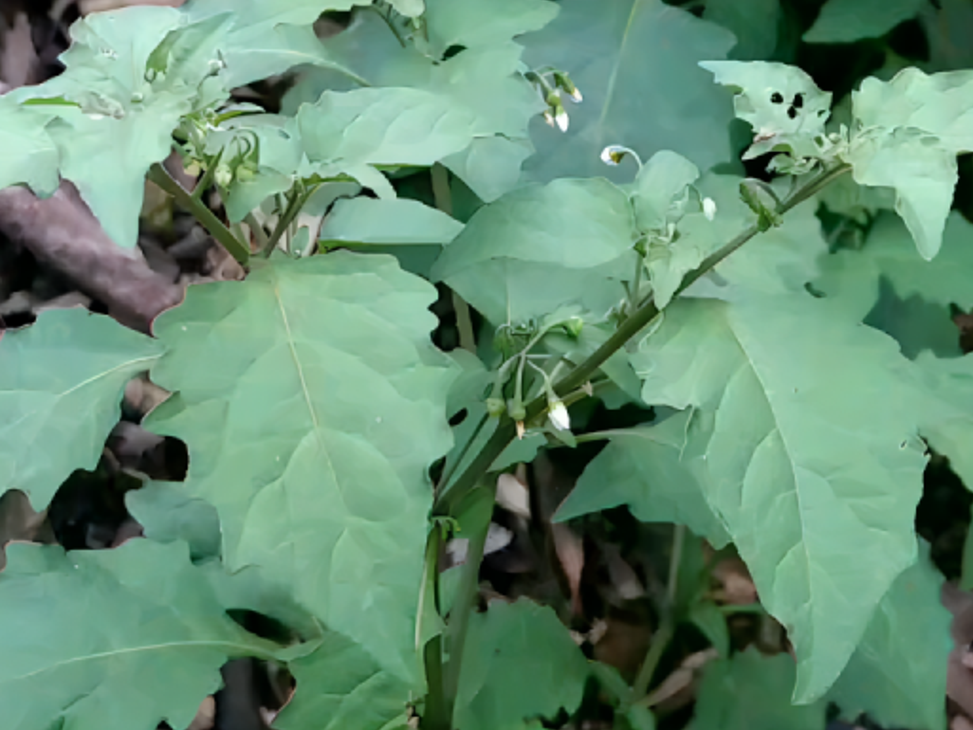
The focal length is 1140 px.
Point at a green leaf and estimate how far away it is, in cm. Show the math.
Location: (317, 431)
Opposite edges: (268, 264), (393, 674)
Size in the image = sqrt((393 - 268)^2 + (674 - 264)^2) = 429 px
Real size ≈ 9.2 cm
Distance = focal length * real size / size in the image = 1140 * 9.2 / 429 = 24.4 cm
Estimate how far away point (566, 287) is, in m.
0.355
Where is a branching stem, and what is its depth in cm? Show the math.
Location: (200, 213)
Opposite edges: (150, 165), (247, 258)
Size in the image = sqrt((247 - 150)^2 + (258 - 165)^2) = 134 px
Real size ≈ 3.2 cm
Distance = focal length * real size / size in the image = 1140 * 3.2 / 134 = 27.2 cm
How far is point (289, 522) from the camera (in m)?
0.237
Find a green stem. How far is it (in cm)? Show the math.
Location: (609, 351)
Opposite edges: (435, 503), (848, 165)
Size in the image = sqrt((848 - 435)^2 + (503 - 165)^2) = 534 px
Real size ≈ 13.7 cm
Distance = focal length * real size / size in the image = 1140 * 13.7 / 534 = 29.2 cm
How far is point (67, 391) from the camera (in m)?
0.302
